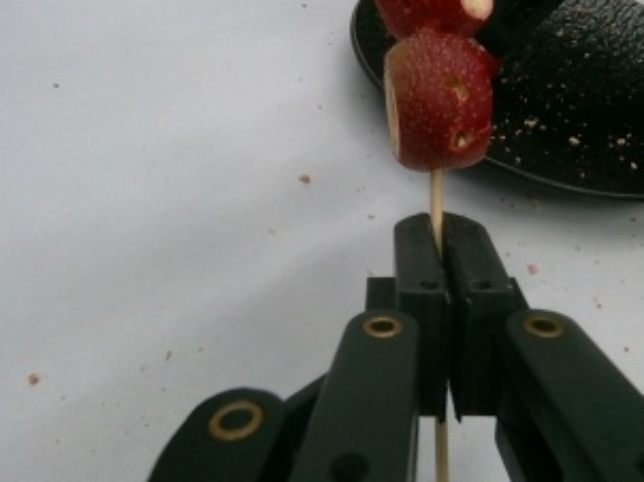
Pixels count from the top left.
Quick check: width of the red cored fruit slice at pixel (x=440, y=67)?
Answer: 2.0cm.
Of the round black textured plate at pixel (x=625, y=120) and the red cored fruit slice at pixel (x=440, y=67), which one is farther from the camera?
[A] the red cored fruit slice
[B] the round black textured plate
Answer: [B]
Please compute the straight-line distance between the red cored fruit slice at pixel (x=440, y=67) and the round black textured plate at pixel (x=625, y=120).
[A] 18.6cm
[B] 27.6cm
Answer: [A]
